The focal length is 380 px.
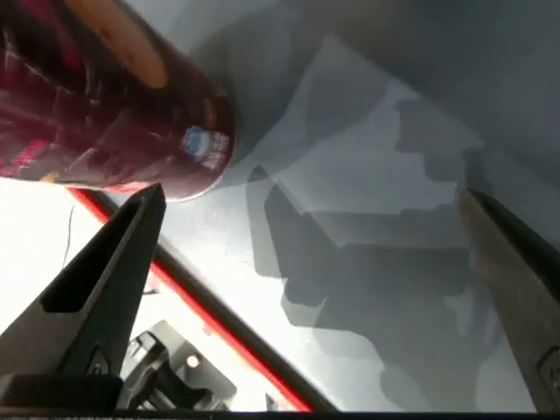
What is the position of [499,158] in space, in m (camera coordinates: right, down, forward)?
(0.110, -0.026, 0.187)

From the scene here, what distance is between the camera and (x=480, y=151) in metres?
0.19

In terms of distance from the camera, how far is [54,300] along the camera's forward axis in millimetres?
79

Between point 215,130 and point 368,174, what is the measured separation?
8.0 centimetres

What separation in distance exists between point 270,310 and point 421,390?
0.08 metres

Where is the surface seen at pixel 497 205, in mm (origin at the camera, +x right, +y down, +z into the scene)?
(63, -1, 108)

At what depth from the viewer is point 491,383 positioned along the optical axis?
0.18 m

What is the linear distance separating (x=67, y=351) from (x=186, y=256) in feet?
0.45

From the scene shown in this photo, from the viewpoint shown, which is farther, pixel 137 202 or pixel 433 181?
pixel 433 181

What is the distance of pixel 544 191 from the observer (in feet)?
0.60

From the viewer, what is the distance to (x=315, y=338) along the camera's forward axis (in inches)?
7.55

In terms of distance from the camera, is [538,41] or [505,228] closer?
[505,228]

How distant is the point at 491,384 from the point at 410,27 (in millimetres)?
183

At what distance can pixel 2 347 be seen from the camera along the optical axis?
69mm

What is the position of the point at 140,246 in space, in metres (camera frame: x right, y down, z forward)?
(-0.038, 0.010, 0.105)

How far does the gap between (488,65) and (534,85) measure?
2.5 centimetres

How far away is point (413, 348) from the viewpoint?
0.607 ft

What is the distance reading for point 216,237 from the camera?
0.20m

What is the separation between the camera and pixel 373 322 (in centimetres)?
18.8

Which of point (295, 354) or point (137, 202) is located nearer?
point (137, 202)

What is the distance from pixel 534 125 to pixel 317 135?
4.24 inches
